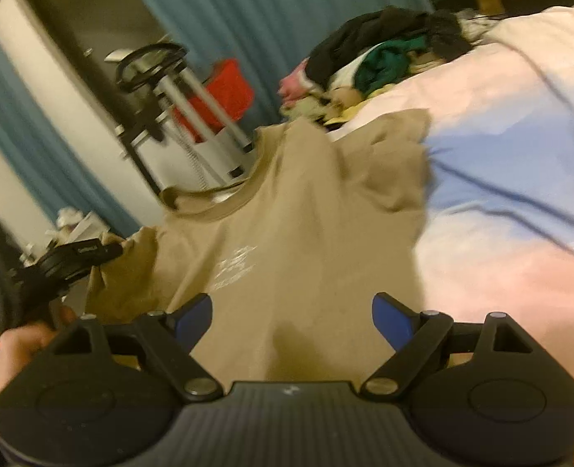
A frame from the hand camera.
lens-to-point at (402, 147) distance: 25.8 centimeters
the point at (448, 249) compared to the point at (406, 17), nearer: The point at (448, 249)
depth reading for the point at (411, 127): 28.8 centimeters
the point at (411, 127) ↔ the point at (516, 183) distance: 13.9 centimeters
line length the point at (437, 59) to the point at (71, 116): 178.1 centimeters
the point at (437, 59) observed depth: 79.6 centimeters
